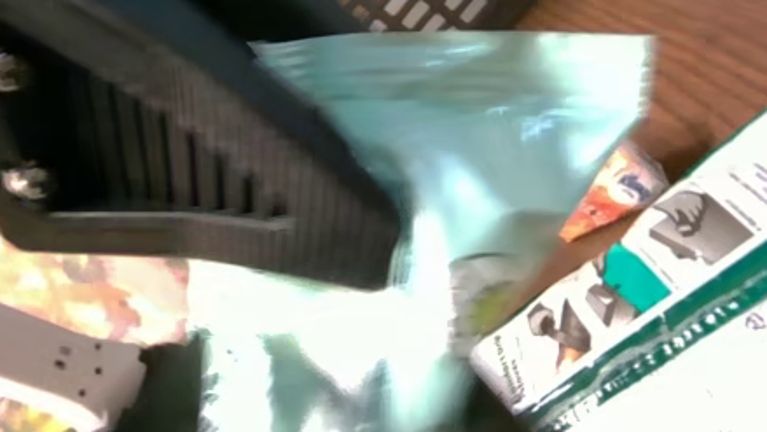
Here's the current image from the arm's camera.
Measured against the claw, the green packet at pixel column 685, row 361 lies right.
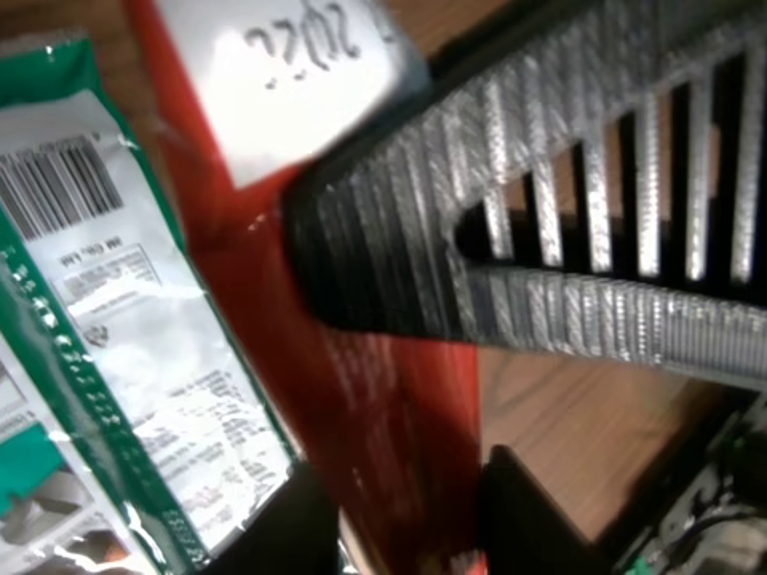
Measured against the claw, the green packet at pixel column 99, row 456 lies left.
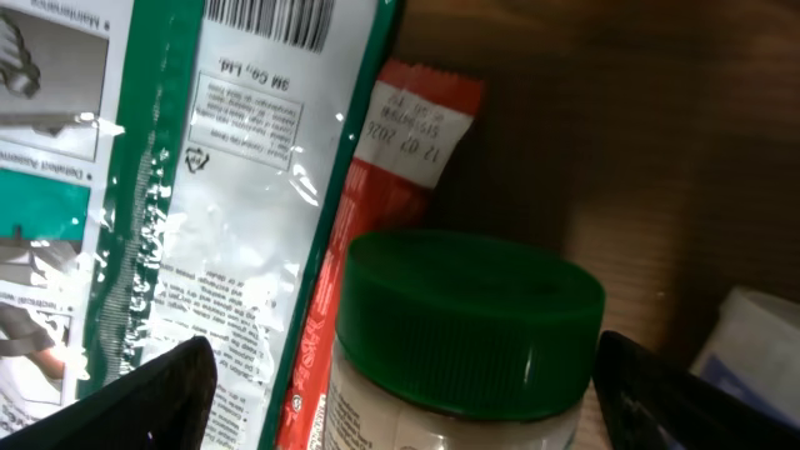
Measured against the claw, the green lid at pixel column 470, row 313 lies right.
